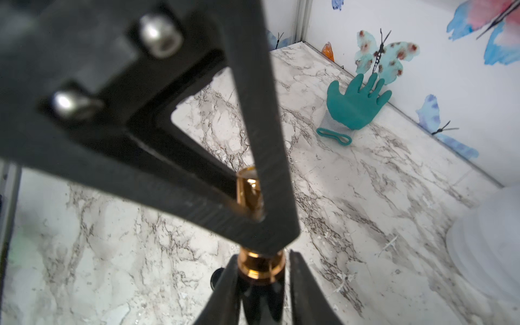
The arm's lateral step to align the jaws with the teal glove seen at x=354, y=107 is 0.196 m right.
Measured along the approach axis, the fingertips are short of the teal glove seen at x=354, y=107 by 0.333 m.
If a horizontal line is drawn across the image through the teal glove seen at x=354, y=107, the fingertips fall below it.
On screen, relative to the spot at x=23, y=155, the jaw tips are lower.
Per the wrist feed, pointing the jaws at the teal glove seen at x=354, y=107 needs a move up.
